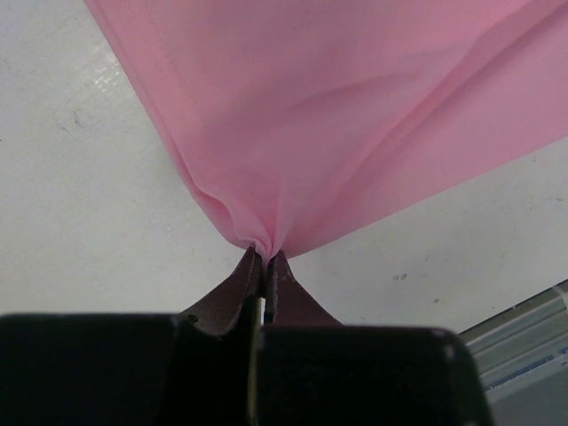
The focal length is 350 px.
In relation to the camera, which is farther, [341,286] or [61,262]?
[341,286]

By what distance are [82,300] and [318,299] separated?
5.93 inches

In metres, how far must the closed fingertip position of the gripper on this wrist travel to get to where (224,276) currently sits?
0.08

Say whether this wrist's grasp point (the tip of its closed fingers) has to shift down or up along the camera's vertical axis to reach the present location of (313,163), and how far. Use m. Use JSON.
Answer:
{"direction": "up", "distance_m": 0.045}

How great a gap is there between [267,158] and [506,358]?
0.898ft

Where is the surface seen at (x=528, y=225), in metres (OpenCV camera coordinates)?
(0.166, 0.007, 0.233)

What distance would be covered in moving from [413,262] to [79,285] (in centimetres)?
21.3

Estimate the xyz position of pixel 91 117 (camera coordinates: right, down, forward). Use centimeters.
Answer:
(-9.3, -4.7, 16.7)

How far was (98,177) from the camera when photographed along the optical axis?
7.11 inches

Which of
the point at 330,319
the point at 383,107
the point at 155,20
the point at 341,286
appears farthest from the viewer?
the point at 341,286

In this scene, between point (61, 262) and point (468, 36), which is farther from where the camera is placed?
point (61, 262)

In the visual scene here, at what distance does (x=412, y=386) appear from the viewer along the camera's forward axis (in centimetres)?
3.0

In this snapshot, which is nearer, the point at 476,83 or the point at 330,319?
the point at 330,319

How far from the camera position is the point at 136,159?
0.18 meters

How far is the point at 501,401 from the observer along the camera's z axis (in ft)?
1.04

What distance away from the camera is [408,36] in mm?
159

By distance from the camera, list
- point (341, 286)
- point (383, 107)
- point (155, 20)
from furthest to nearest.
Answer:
1. point (341, 286)
2. point (383, 107)
3. point (155, 20)

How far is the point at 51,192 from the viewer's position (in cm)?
18.1

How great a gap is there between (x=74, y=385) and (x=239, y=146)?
155 mm

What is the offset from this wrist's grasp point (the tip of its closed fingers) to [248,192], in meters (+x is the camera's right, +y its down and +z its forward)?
(-0.012, -0.030, 0.034)

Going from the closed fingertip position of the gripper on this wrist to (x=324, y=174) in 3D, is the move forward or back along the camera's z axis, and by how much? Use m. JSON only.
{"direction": "forward", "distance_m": 0.036}

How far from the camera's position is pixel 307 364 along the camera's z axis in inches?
1.23

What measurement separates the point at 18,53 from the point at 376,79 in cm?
16.2

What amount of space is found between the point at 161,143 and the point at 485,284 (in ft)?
0.79

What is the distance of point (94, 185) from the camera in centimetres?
18.2

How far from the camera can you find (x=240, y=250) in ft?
0.70

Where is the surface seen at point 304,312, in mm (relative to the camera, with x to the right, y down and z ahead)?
(5, 23, 81)
